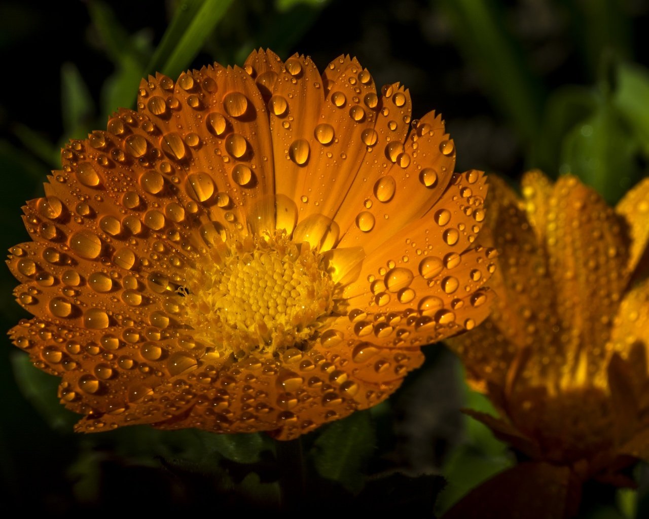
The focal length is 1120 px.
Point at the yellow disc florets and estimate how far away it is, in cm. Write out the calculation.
Position in the image: (259, 296)
Endpoints: (184, 305), (333, 285)
Span in pixels = √((333 − 184)² + (305 − 285)²) = 150 px
Physical span ≈ 1.7 cm
Depth = focal length × physical span / span in pixels = 1120 × 1.7 / 150 = 12.7 cm
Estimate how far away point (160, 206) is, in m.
0.12
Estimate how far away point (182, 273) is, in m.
0.12
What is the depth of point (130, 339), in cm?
11.0
